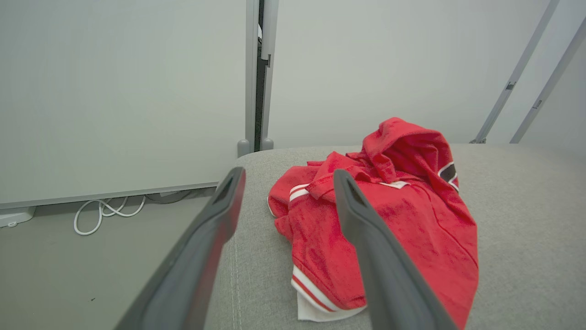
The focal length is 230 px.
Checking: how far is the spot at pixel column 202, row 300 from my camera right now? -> 6.1 cm.
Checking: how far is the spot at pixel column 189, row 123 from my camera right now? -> 63.0 cm.
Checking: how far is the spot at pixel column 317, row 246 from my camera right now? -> 19.3 cm.
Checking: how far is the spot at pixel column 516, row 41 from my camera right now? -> 79.4 cm.
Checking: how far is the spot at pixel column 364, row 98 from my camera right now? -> 75.3 cm.
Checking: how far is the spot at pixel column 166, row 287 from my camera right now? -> 5.4 cm.
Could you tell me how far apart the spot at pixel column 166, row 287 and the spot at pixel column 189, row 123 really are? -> 64.7 cm.
